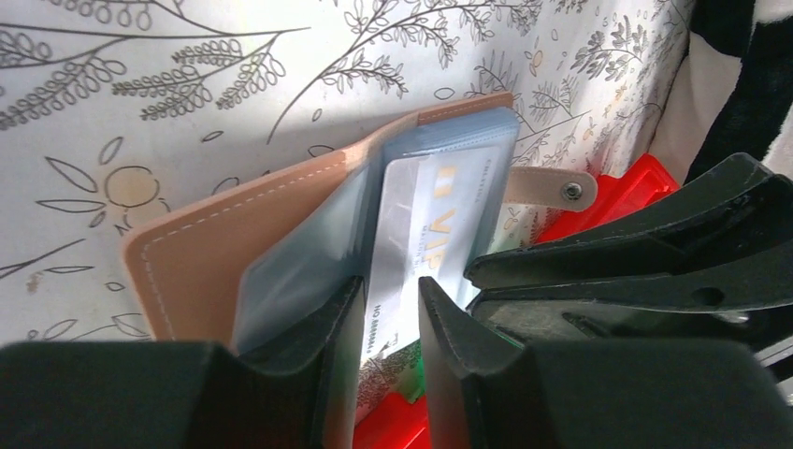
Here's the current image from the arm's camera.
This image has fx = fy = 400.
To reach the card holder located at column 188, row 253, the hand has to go left.
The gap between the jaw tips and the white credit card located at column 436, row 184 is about 3.8 cm.
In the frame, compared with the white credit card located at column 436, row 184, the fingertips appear lower.
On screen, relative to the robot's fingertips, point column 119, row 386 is lower.
